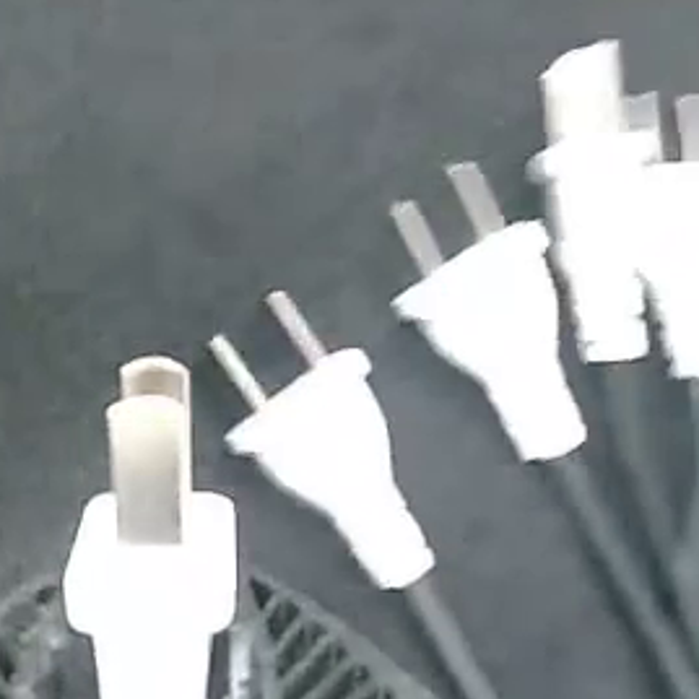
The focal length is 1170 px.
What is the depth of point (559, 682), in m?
0.208
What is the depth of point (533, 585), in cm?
20.7
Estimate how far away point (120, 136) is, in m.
0.184
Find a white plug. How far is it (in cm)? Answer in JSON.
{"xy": [489, 307], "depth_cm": 20.2}
